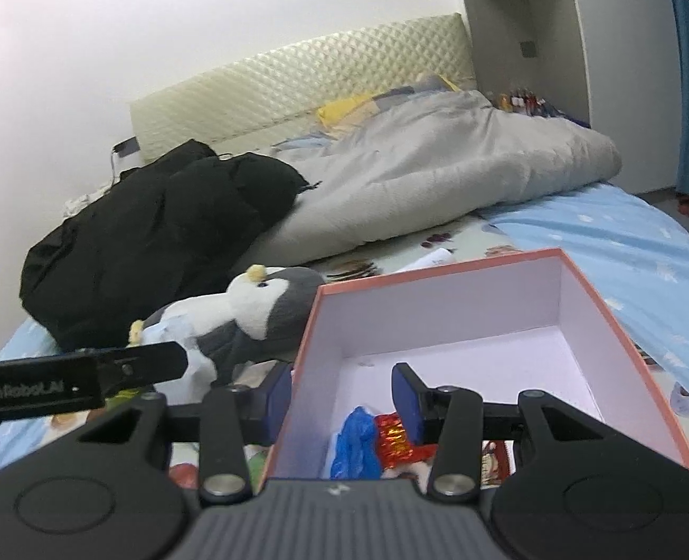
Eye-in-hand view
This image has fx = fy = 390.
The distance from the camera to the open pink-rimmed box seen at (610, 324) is 0.30 metres.
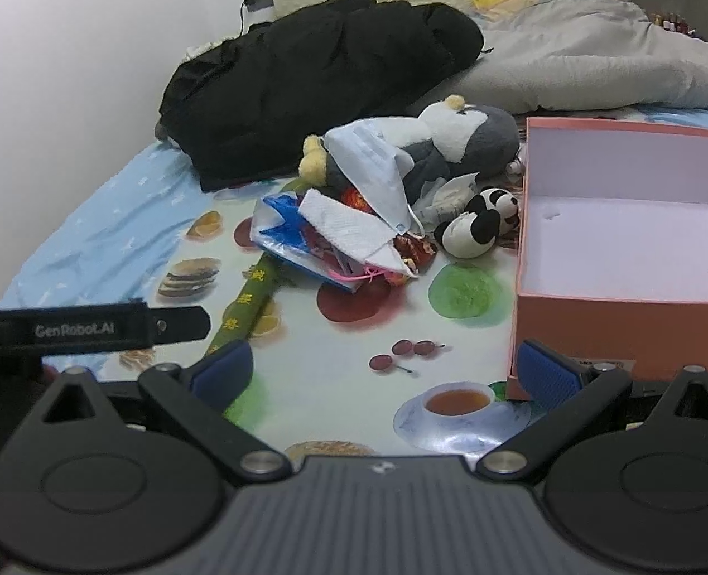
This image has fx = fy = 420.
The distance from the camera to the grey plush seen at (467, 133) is 0.52 metres.
